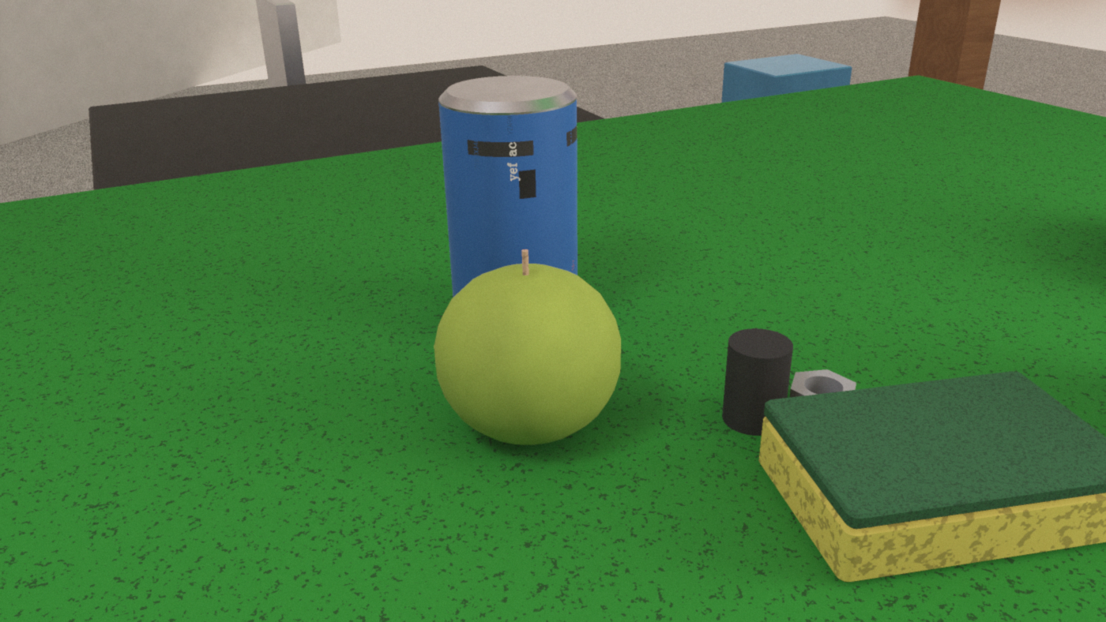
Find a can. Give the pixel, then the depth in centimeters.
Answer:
(509,174), 40.3 centimeters

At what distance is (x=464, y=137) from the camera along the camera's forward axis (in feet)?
1.32

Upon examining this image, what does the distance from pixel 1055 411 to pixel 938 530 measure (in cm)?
8.3

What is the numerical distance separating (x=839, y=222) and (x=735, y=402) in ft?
0.89

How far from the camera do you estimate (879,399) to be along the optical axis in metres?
0.34

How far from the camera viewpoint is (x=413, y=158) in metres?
0.75

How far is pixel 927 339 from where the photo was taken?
442 millimetres

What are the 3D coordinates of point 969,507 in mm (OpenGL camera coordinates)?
(135, -64, -284)

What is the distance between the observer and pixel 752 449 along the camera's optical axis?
1.181 feet

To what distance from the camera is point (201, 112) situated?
154.5 cm

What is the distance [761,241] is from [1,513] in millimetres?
430

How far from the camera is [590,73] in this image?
442.3 cm

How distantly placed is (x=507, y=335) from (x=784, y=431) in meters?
0.11

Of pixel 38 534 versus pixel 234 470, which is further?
pixel 234 470

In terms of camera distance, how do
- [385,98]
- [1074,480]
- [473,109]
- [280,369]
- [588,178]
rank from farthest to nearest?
[385,98]
[588,178]
[280,369]
[473,109]
[1074,480]

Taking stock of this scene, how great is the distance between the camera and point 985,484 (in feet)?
0.95

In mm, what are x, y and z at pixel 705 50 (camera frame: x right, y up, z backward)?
(858, 1474, -4955)

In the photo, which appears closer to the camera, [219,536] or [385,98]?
[219,536]
